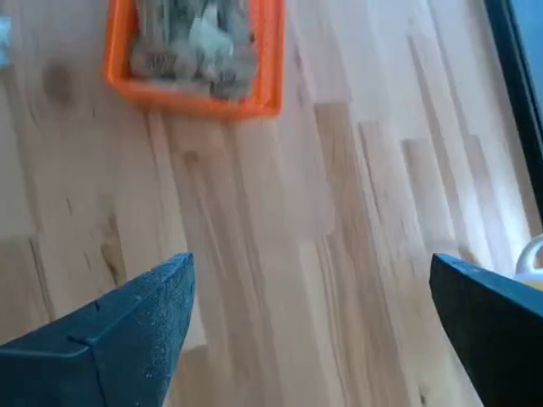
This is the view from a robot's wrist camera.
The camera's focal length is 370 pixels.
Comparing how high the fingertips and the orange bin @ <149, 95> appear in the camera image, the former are lower.
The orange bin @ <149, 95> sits 18.1 cm from the gripper's fingertips.
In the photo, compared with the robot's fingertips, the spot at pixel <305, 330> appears lower.
